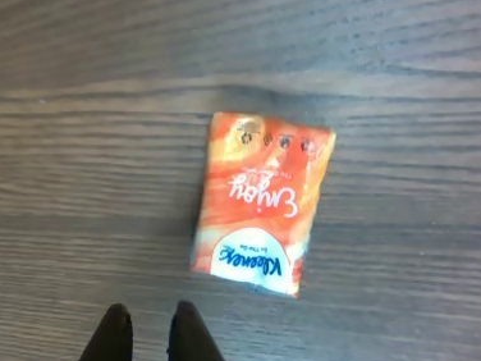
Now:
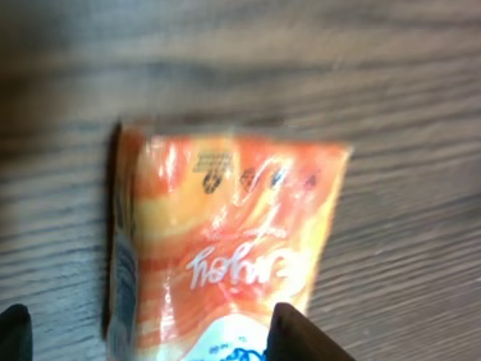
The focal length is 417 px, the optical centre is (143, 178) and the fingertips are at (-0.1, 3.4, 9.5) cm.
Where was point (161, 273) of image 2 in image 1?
[212, 181]
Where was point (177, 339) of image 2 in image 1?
[219, 226]
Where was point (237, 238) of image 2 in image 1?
[260, 174]
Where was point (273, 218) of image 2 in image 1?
[282, 165]
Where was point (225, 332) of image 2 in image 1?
[253, 238]
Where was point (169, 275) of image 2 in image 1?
[216, 183]
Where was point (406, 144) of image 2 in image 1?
[442, 163]
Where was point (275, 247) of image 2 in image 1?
[284, 185]
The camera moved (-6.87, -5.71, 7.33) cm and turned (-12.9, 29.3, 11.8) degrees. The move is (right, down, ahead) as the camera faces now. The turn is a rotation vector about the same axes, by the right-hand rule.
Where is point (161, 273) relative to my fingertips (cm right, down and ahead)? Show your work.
Same point in image 1: (212, 181)
Lens distortion: small
With the camera's turn undone = (212, 181) rotated by (12.9, -29.3, -11.8) degrees = (-20, 90)
Parallax in y = 90 - 273 = -183 px
Pixels from centre = 90 - 178 = -88 px
Depth = (focal length * move down - pixels from centre * move ahead) / parallax = (417 * (-5.71) - (-88) * 7.33) / (-183) = (-2381.07 - (-645.04)) / (-183) = -1736.03 / (-183) = 9.5 cm
Right of the camera = (x - centre x) * depth / focal length = (161 - 143) * 9.5 / 417 = 0.4 cm
Down from the camera = (y - centre y) * depth / focal length = (273 - 178) * 9.5 / 417 = 2.2 cm
Offset = (right, down, depth) - fingertips = (0.4, 2.2, 9.5) - (-0.1, 3.4, 9.5) = (0.5, -1.2, 0.0) cm
Is that point where the fingertips would close? maybe
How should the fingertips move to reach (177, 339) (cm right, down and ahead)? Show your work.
Same point in image 1: (219, 226)
Lens distortion: small
With the camera's turn undone = (219, 226) rotated by (12.9, -29.3, -11.8) degrees = (-1, 136)
Parallax in y = 136 - 339 = -203 px
Pixels from centre = 136 - 178 = -42 px
Depth = (focal length * move down - pixels from centre * move ahead) / parallax = (417 * (-5.71) - (-42) * 7.33) / (-203) = (-2381.07 - (-307.86)) / (-203) = -2073.21 / (-203) = 10.2 cm
Right of the camera = (x - centre x) * depth / focal length = (177 - 143) * 10.2 / 417 = 0.8 cm
Down from the camera = (y - centre y) * depth / focal length = (339 - 178) * 10.2 / 417 = 3.9 cm
Offset = (right, down, depth) - fingertips = (0.8, 3.9, 10.2) - (-0.1, 3.4, 9.5) = (0.9, 0.5, 0.7) cm
Is that point where the fingertips would close? yes
